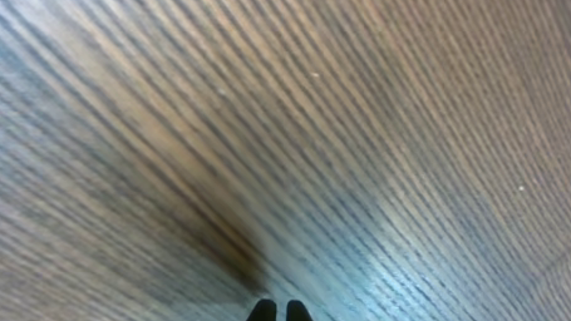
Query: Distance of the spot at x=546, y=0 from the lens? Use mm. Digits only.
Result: 109
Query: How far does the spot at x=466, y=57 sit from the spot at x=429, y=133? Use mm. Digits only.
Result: 21
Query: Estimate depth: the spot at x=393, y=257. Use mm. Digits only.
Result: 117
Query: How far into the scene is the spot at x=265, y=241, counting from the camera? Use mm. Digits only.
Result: 103
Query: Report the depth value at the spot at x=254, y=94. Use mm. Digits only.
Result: 93
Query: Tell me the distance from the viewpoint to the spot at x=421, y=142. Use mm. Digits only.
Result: 109
